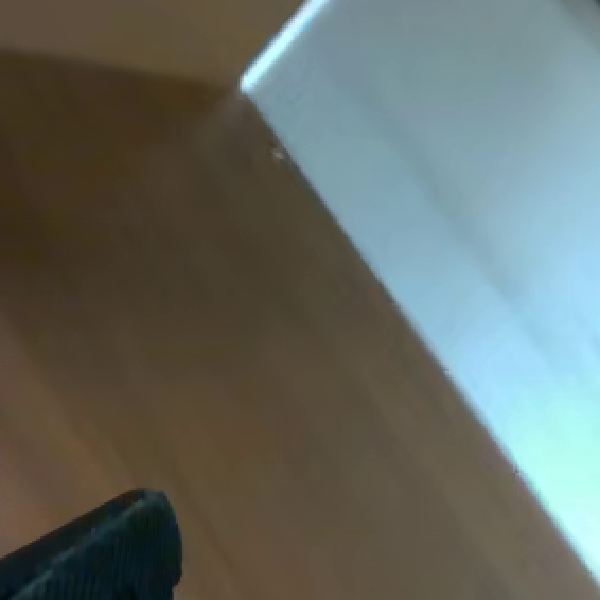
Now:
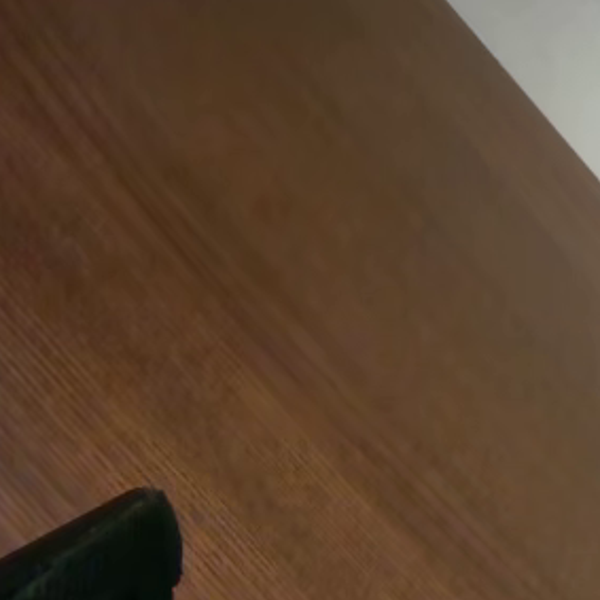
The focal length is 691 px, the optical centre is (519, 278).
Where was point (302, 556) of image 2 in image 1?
out of view
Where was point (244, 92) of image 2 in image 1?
[211, 384]
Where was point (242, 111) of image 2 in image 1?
[207, 399]
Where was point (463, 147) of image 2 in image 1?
[369, 408]
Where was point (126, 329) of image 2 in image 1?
hidden
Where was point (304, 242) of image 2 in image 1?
[234, 498]
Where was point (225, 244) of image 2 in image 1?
[180, 503]
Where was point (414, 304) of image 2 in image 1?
[306, 542]
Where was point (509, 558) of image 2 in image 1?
out of view
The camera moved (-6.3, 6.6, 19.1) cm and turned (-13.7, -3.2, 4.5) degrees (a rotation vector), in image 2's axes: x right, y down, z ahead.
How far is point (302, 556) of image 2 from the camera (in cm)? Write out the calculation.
In image 1: out of view, so can't triangulate
Depth ~ 23.9 cm
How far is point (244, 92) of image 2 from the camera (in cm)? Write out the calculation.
In image 1: (211, 384)
Lens distortion: small
Without the rotation = (211, 384) rotated by (13.7, 3.2, -4.5) degrees = (262, 239)
Parallax in y = 239 - 92 = 147 px
Pixels from centre = 239 - 278 = -39 px
Depth = (focal length * move down - pixels from centre * move ahead) / parallax = (691 * 6.6 - (-39) * 19.1) / 147 = (4560.6 - (-744.9)) / 147 = 5305.5 / 147 = 36.1 cm
